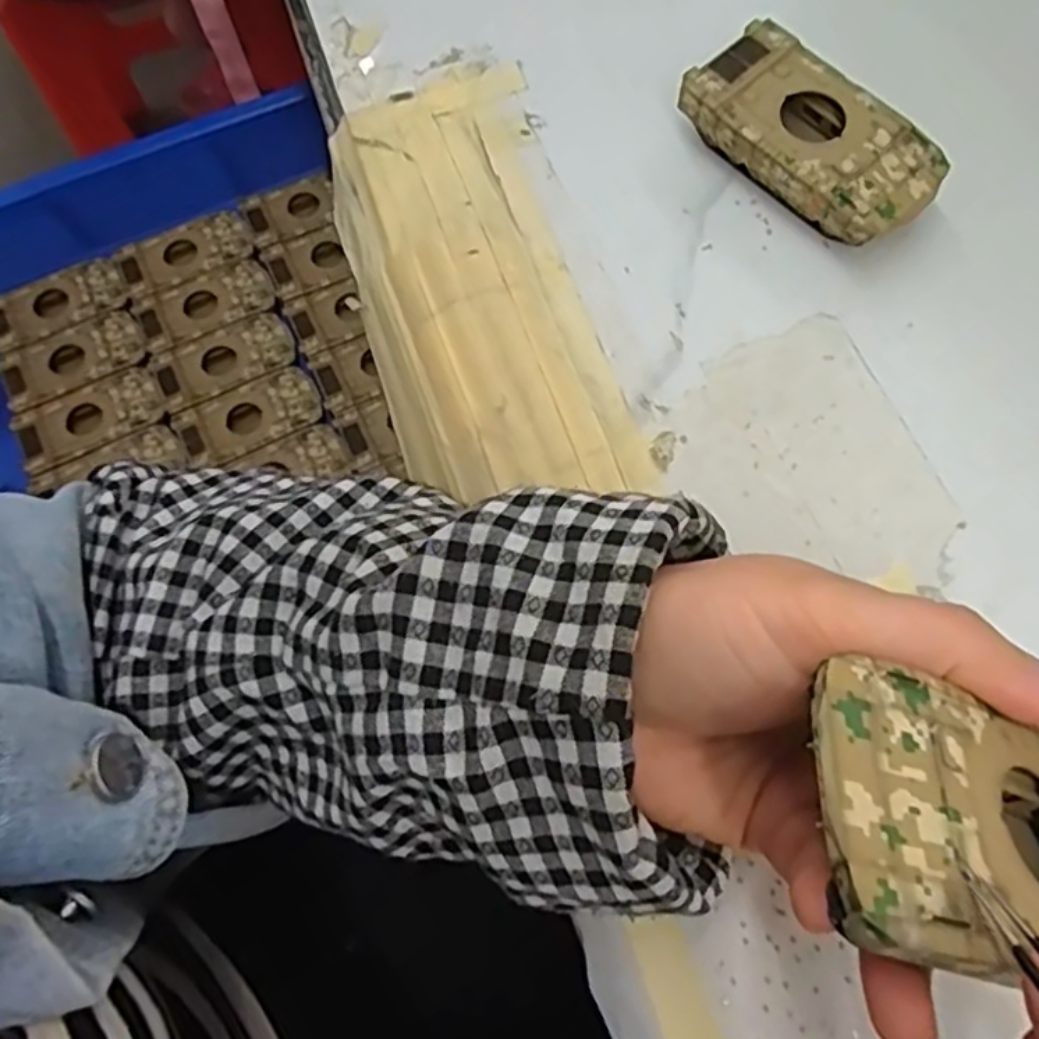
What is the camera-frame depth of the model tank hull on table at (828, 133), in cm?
31.5
